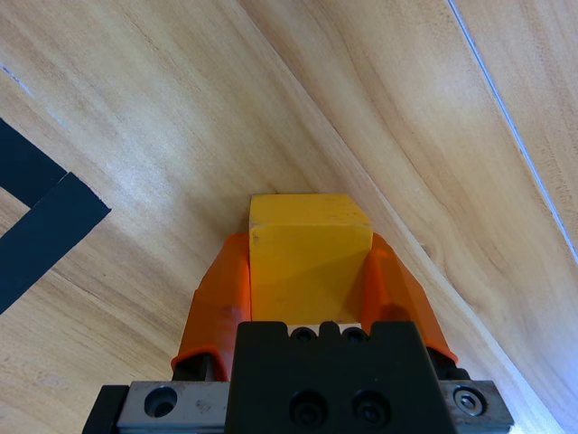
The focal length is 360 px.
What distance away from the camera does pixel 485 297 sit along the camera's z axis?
0.197 meters

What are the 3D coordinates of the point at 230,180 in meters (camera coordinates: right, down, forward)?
(-0.023, -0.018, 0.143)

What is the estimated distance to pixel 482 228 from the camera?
18.0 centimetres

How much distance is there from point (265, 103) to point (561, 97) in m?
0.140

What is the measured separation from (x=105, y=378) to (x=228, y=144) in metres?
0.122

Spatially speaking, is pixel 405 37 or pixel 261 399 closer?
pixel 261 399

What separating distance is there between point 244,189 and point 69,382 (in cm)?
11.8

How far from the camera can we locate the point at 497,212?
0.178 metres

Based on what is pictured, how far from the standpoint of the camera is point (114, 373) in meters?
0.162

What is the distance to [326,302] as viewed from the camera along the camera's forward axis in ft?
0.427

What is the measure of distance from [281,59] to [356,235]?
0.234 feet

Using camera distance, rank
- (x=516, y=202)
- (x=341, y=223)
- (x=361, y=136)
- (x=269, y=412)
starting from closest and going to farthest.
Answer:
(x=269, y=412), (x=341, y=223), (x=361, y=136), (x=516, y=202)

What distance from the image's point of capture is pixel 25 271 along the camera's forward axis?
138mm

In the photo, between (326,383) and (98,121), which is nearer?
(326,383)

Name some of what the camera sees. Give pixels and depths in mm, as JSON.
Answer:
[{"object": "black tape rectangle", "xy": [36, 218], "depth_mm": 132}, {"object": "yellow cube", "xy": [307, 258], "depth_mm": 123}]

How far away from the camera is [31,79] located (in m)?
0.117

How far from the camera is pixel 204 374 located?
85mm

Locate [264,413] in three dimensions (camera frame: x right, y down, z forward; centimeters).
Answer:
(-0.4, 3.4, 6.2)
